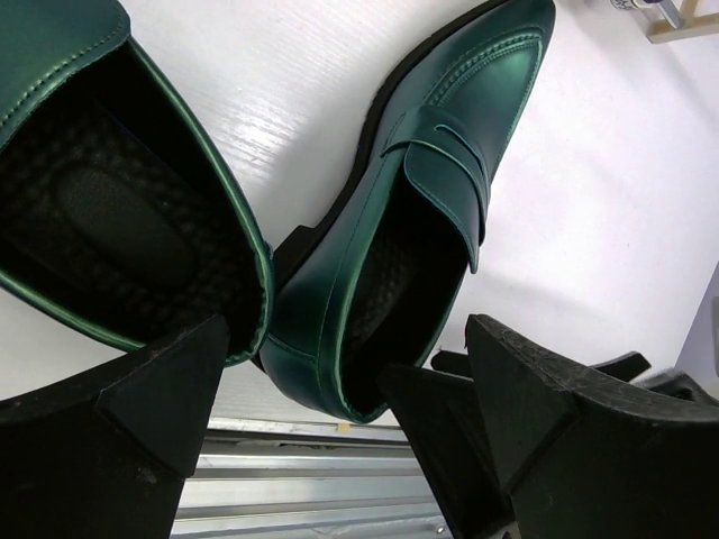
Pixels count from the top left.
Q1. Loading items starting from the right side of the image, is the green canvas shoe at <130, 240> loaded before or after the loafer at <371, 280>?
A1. After.

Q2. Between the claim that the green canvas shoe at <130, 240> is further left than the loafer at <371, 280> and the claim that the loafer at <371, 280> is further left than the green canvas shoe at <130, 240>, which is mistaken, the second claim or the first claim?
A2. The second claim.

